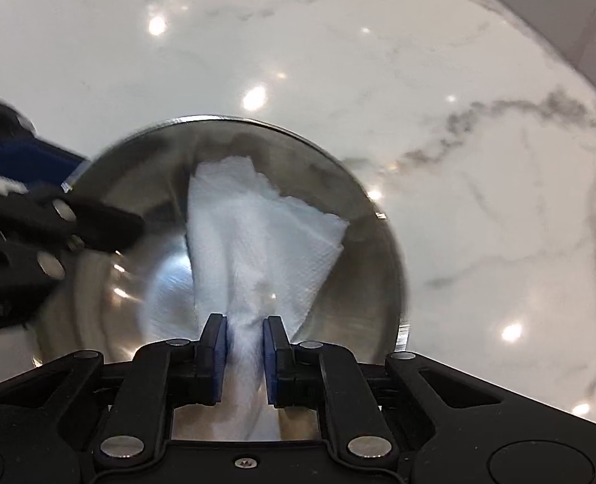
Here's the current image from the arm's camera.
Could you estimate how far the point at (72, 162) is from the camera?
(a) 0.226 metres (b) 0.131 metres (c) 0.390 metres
(b)
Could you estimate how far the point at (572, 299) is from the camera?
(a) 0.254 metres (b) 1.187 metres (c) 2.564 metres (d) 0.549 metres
(a)
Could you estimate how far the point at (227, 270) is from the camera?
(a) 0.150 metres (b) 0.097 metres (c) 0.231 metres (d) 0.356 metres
(a)
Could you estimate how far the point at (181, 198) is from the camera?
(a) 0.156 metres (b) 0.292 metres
(a)
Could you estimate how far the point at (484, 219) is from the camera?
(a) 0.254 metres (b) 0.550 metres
(a)
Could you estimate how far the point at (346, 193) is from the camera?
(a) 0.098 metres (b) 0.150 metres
(b)
